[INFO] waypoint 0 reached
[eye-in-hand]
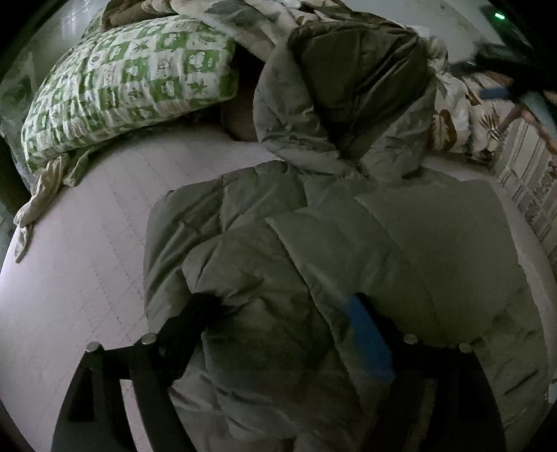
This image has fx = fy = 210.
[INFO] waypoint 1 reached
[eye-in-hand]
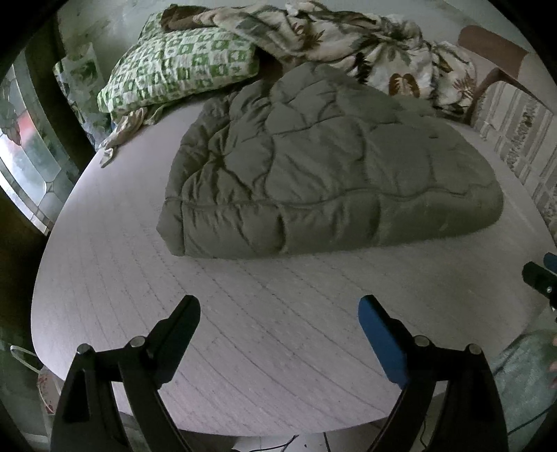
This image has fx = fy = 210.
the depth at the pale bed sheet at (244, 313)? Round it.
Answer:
22 cm.
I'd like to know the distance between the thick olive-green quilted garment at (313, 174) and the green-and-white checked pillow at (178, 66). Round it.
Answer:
53 cm.
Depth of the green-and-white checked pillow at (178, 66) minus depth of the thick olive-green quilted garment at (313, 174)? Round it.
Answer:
19 cm.
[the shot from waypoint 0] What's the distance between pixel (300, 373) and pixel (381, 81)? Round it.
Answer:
34 cm.
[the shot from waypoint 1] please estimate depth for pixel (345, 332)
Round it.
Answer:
20 cm.
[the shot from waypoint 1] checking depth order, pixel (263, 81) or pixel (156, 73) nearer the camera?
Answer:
Pixel (263, 81).
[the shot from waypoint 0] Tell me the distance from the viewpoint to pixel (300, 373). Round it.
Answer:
9 cm.
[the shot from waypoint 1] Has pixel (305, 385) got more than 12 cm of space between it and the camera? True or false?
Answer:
True.
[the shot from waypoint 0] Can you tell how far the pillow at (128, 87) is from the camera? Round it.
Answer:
18 cm.
